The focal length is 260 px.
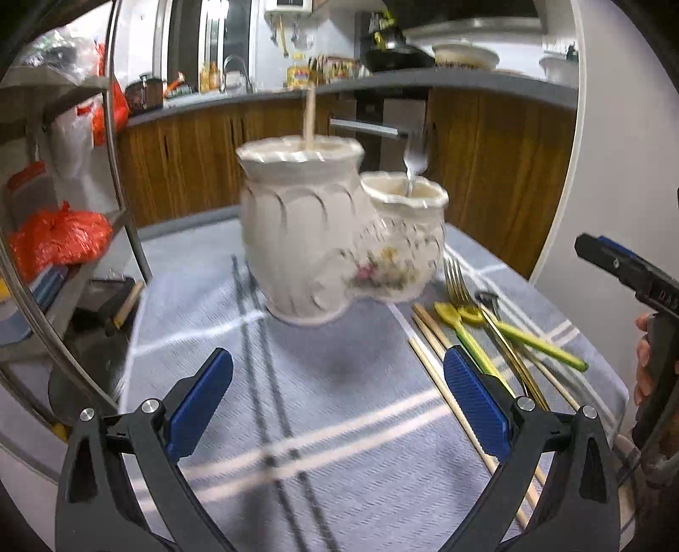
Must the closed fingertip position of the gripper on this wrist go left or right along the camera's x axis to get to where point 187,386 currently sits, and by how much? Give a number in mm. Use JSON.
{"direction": "left", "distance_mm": 52}

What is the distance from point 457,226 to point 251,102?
1.31m

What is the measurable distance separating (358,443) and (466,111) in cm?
61.3

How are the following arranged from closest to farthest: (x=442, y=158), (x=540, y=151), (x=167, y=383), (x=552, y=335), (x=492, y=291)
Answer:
(x=167, y=383) → (x=552, y=335) → (x=492, y=291) → (x=540, y=151) → (x=442, y=158)

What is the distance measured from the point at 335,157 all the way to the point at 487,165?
0.47 meters

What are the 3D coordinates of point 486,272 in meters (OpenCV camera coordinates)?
(0.179, -0.008, 0.277)

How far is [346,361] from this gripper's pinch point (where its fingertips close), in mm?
58

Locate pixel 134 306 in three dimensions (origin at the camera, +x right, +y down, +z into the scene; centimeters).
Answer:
(-66.9, 9.2, 67.6)

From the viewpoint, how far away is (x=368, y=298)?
23.6 cm

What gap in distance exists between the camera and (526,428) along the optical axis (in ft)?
0.17

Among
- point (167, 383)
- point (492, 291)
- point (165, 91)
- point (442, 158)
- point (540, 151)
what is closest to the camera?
point (167, 383)

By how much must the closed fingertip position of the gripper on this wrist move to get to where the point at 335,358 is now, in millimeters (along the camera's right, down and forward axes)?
(-1, 23, 54)

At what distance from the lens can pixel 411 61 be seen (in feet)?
2.55

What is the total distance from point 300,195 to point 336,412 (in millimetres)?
133

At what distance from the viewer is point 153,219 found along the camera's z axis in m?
1.31

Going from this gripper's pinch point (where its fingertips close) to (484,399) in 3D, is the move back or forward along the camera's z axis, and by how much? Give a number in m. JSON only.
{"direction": "back", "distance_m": 0.060}

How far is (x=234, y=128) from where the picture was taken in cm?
123.0

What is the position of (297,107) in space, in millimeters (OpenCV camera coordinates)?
(-228, -1013, 1299)

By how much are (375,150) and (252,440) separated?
0.88 m

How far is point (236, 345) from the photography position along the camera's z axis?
18.7cm

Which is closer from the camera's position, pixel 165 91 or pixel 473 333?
pixel 473 333

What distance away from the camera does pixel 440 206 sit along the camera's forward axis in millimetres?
182

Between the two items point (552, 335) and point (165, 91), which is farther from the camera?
point (165, 91)

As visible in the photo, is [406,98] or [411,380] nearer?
[411,380]

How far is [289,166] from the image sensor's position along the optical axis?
0.13 meters

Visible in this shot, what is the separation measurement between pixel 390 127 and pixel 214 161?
1079mm

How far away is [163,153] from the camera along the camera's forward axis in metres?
1.12
